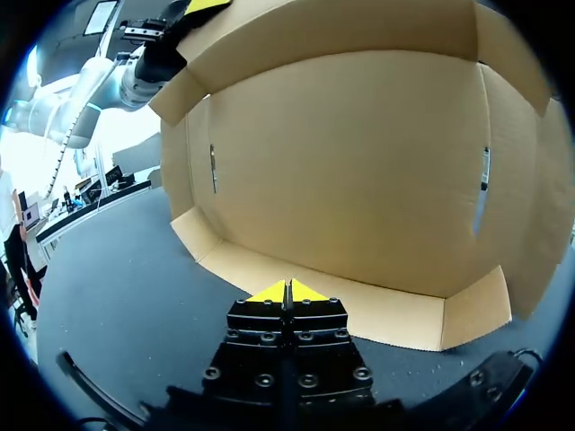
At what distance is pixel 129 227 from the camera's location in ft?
0.77

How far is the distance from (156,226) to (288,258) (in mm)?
212

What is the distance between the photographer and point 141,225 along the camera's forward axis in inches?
9.36

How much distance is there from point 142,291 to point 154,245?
0.08 meters

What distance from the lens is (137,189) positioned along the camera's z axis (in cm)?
92.8

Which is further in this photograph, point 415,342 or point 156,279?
point 156,279

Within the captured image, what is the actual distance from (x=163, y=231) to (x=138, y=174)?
2.43 meters

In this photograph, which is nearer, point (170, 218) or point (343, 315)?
point (343, 315)

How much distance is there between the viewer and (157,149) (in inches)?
90.61

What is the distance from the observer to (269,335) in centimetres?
7.0

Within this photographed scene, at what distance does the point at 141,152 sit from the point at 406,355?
3.24 m

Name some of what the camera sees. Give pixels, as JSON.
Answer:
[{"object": "box", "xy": [359, 180]}]

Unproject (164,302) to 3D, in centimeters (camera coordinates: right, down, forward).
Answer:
(-8.9, 6.1, 10.3)

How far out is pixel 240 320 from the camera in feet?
0.24

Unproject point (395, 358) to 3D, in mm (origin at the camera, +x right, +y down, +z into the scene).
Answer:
(53, 71, 62)

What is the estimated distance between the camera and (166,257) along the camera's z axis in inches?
6.20

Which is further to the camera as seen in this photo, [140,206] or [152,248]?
[140,206]

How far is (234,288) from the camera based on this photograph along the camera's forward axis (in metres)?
0.12
